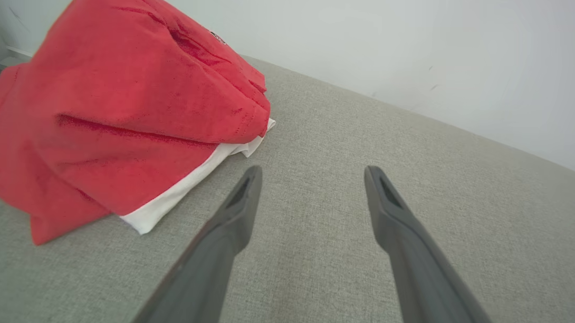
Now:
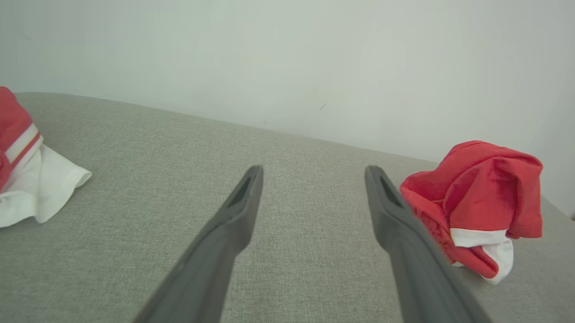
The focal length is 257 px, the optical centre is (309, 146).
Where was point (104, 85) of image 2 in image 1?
[241, 43]
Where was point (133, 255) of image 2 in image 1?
[315, 196]
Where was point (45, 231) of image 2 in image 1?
[249, 164]
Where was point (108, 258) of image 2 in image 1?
[298, 195]
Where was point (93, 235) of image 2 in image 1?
[283, 174]
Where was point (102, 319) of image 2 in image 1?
[303, 241]
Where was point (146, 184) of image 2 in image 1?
[311, 138]
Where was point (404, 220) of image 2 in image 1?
on the gripper
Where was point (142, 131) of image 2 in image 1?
[294, 91]
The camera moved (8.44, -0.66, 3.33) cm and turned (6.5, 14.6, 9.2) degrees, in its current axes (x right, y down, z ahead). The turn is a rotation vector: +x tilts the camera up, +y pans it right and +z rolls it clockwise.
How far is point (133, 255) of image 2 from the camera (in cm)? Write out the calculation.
Match in image 1: (315, 196)
Lens distortion: small
With the camera's turn undone = (315, 196) rotated by (-6.5, -14.6, -9.2) degrees = (259, 232)
Disparity in x = 259 − 133 = 126 px
Pixels from centre = 259 − 309 = -50 px
Depth = (focal length × move right − pixels from centre × move ahead) / disparity = (257 × 8.44 − (-50) × 3.33) / 126 = (2169.08 − (-166.5)) / 126 = 2335.58 / 126 = 18.5 cm
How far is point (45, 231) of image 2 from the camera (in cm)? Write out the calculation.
Match in image 1: (249, 164)
Lens distortion: too large to triangulate
Estimated depth ≈ 17.4 cm
